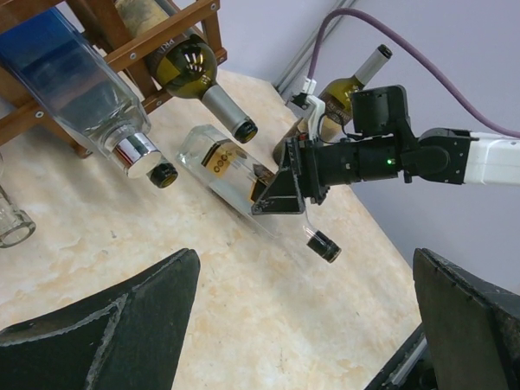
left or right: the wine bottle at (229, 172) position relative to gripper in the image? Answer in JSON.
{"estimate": "left"}
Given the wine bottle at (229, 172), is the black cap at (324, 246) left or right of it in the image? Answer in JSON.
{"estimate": "right"}
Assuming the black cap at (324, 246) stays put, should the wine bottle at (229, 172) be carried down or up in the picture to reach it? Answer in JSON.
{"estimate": "down"}
